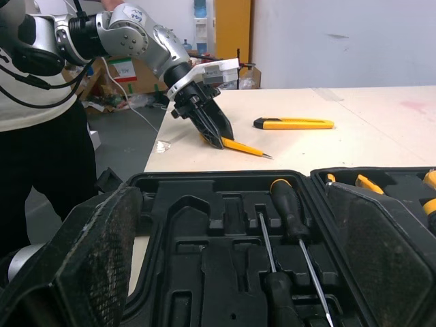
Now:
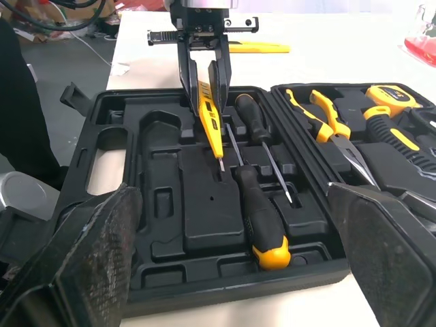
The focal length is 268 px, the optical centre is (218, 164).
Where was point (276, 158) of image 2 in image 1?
[315, 262]
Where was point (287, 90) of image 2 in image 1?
[328, 176]
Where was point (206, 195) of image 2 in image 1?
[227, 310]
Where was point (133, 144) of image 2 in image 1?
[157, 235]
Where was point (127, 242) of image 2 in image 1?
on the gripper
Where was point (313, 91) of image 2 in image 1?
[358, 176]
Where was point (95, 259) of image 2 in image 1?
on the gripper
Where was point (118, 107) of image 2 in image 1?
[151, 188]
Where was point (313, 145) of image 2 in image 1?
hidden
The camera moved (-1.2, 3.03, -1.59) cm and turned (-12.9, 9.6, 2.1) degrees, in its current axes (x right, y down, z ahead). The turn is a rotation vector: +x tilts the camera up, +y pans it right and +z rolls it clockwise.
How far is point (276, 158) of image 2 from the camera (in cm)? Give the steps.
Match in image 1: (315, 262)
Lens distortion: small
Corrected for the turn = (315, 262) rotated by (12.9, -9.6, -2.1) degrees = (265, 193)
Disparity in y = 193 - 158 = 35 px
Pixels from centre = 193 - 164 = 29 px
Depth = (focal length * move down - pixels from centre * move ahead) / disparity = (268 * 3.03 - 29 * (-1.59)) / 35 = (812.04 - (-46.11)) / 35 = 858.15 / 35 = 24.5 cm
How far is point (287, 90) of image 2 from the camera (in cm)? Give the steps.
Match in image 1: (328, 176)
Lens distortion: small
Corrected for the turn = (328, 176) rotated by (12.9, -9.6, -2.1) degrees = (279, 113)
Disparity in y = 113 - 90 = 23 px
Pixels from centre = 113 - 164 = -51 px
Depth = (focal length * move down - pixels from centre * move ahead) / disparity = (268 * 3.03 - (-51) * (-1.59)) / 23 = (812.04 - 81.09) / 23 = 730.95 / 23 = 31.8 cm
